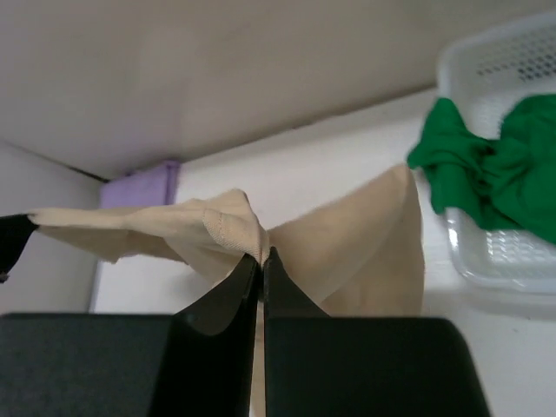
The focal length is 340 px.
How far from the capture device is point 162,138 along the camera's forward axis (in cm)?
78.6

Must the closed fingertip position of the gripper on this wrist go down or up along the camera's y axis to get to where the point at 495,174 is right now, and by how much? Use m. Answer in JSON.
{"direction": "up", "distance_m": 0.068}

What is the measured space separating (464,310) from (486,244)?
98 millimetres

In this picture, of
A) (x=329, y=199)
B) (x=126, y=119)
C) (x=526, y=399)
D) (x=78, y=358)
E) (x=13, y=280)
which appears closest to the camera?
(x=78, y=358)

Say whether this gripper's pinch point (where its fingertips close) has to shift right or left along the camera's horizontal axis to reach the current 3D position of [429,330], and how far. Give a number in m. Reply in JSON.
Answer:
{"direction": "right", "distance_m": 0.021}

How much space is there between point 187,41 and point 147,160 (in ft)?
1.51

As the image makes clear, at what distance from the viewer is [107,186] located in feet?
3.28

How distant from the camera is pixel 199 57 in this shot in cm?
53.9

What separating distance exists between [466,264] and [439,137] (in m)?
0.17

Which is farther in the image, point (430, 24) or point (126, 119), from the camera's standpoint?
point (126, 119)

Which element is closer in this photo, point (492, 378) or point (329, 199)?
point (492, 378)

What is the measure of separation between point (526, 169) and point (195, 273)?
620mm

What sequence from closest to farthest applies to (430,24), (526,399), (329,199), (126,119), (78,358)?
(78,358) → (526,399) → (430,24) → (329,199) → (126,119)

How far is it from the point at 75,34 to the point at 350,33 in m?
0.41

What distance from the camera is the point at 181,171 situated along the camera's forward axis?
87.7 centimetres

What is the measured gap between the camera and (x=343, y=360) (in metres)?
0.03

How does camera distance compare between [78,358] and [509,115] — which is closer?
[78,358]

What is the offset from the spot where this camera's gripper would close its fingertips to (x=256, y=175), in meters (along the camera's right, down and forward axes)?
(-0.041, -0.099, 0.592)

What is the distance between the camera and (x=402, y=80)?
0.58m

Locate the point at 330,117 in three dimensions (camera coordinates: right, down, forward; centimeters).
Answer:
(10.5, -19.3, 68.5)

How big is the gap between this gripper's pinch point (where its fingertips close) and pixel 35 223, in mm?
396

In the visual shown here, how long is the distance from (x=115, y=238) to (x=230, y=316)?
1.217ft

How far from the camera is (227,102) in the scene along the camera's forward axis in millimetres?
652

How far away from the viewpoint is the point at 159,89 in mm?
618

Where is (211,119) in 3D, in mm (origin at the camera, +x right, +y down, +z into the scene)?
(-139, -196, 706)

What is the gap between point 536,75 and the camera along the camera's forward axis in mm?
500

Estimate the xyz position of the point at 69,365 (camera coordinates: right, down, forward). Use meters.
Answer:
(-0.019, 0.014, 0.030)
